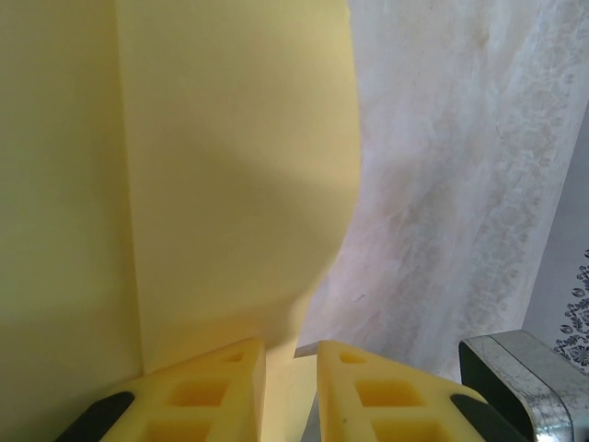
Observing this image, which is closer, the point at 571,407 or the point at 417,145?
the point at 571,407

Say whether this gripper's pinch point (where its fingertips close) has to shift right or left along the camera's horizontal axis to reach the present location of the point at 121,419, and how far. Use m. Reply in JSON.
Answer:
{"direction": "left", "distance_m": 0.027}

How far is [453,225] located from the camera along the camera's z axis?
18.3cm

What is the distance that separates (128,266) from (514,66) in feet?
0.723

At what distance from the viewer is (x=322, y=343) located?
0.282 feet

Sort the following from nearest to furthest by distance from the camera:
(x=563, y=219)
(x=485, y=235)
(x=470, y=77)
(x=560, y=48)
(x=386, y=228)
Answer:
1. (x=386, y=228)
2. (x=470, y=77)
3. (x=485, y=235)
4. (x=560, y=48)
5. (x=563, y=219)

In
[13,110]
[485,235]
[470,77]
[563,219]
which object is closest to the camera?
[13,110]

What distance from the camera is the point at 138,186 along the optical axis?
0.201 feet

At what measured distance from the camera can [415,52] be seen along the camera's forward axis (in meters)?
0.116

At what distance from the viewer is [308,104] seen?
0.085 m

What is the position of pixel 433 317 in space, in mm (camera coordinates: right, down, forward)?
(80, 51, 198)

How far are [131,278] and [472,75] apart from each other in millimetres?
159

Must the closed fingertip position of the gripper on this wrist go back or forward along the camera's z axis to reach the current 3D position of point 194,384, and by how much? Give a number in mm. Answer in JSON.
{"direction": "back", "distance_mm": 24}

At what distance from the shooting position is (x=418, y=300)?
0.568 ft

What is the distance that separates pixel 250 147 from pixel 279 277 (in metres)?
0.035

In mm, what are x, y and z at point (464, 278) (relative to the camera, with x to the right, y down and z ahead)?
(108, 33, 222)

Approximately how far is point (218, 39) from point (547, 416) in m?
0.105

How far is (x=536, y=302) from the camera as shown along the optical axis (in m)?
0.555

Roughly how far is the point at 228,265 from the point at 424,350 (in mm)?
163

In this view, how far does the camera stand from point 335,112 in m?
0.094

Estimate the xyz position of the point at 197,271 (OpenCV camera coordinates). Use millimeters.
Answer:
(-19, 10, 74)

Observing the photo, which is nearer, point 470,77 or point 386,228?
point 386,228

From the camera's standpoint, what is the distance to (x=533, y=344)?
0.105 m

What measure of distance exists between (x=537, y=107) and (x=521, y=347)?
0.219 m

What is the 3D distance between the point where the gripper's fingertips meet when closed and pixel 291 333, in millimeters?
10

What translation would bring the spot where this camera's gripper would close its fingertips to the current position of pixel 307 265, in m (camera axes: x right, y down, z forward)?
(0.005, -0.023, 0.008)
